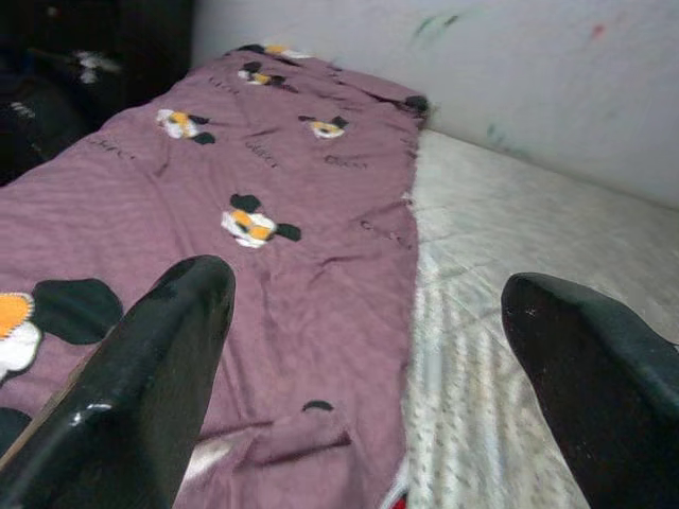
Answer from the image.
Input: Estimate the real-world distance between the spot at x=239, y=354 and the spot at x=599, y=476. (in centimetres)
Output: 43.3 cm
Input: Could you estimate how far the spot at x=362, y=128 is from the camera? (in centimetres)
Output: 105.6 cm
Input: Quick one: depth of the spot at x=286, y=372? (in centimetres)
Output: 46.6 cm
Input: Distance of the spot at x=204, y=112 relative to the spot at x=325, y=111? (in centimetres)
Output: 30.4 cm
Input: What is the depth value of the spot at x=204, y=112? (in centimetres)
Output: 91.0 cm
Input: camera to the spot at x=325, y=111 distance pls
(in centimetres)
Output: 107.8 cm
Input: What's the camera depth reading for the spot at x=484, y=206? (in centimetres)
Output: 98.3 cm
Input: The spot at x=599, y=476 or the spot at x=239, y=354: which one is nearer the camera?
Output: the spot at x=599, y=476
